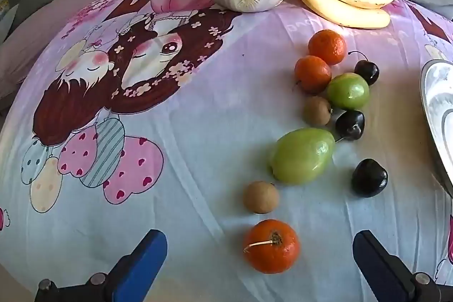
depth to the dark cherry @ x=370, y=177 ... 0.152 m.
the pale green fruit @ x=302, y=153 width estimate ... 0.039 m.
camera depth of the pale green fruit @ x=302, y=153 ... 0.146 m.
